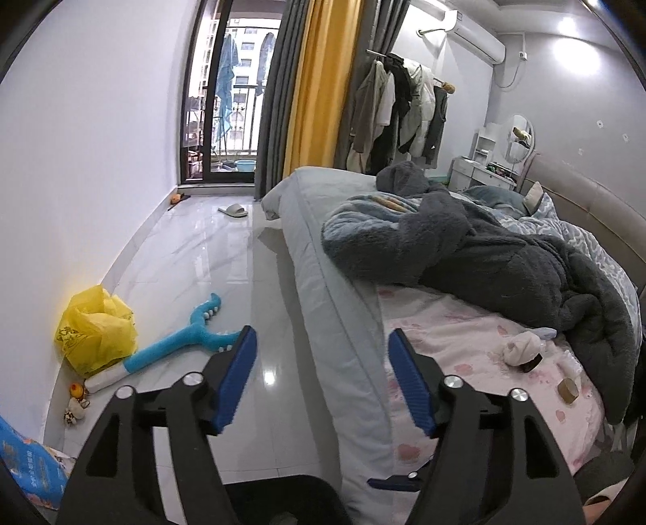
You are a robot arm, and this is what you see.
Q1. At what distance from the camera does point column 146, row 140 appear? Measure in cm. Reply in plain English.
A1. It's roughly 108.0 cm from the lens.

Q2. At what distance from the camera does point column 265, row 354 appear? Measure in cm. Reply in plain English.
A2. It's roughly 76.8 cm from the lens.

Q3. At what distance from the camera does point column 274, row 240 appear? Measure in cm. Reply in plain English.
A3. It's roughly 139.4 cm from the lens.

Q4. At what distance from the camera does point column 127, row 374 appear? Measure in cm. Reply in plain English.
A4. It's roughly 55.1 cm from the lens.

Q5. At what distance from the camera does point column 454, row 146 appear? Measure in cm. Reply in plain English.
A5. It's roughly 210.6 cm from the lens.

